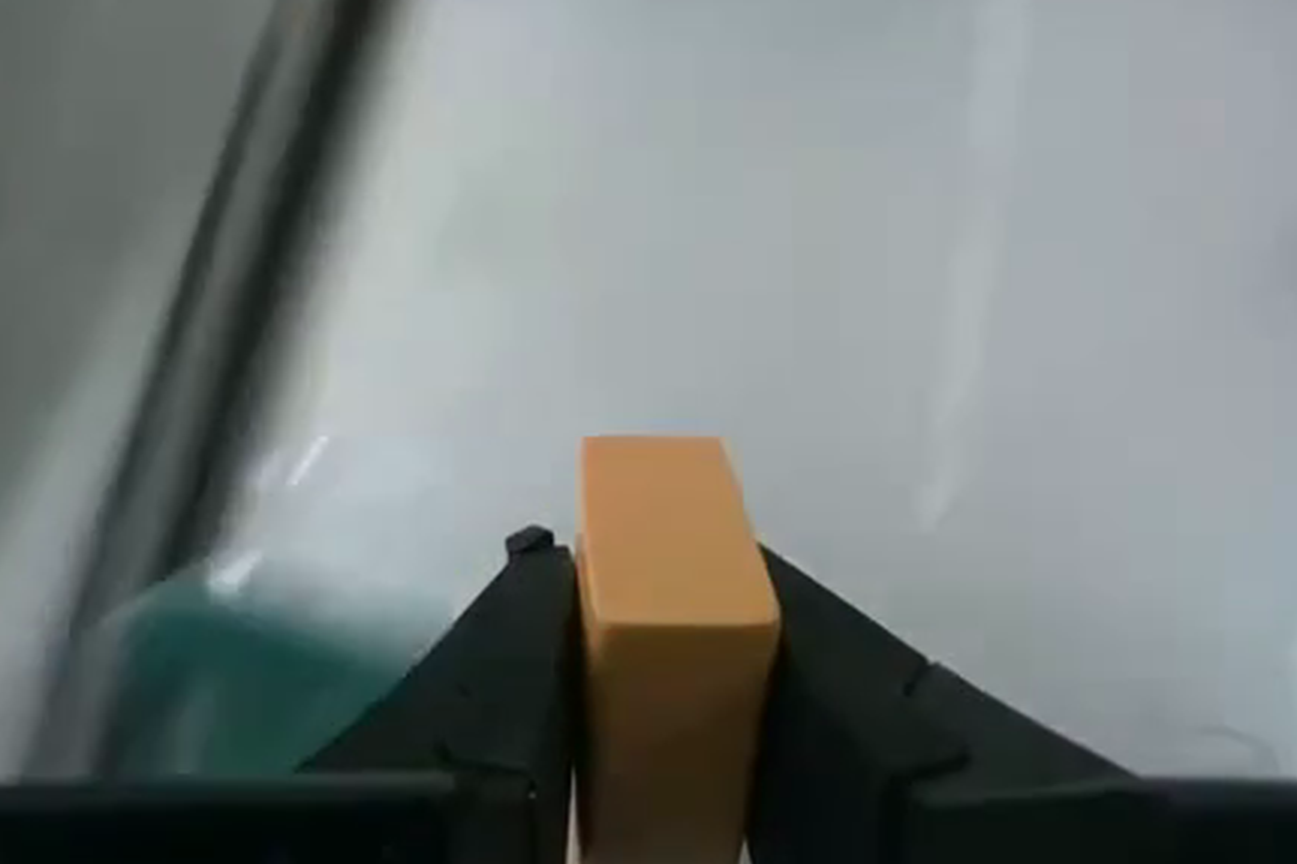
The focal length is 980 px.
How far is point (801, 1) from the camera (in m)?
0.321
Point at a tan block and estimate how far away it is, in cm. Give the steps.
Location: (675, 585)
Endpoints: (589, 688), (763, 694)
Size in the image = √((763 - 589)² + (694 - 688)²) = 174 px
True size ≈ 1.4 cm
Distance from the camera = focal length × true size / size in the image = 980 × 1.4 / 174 = 7.9 cm
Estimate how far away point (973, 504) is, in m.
0.245
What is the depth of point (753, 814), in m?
0.083
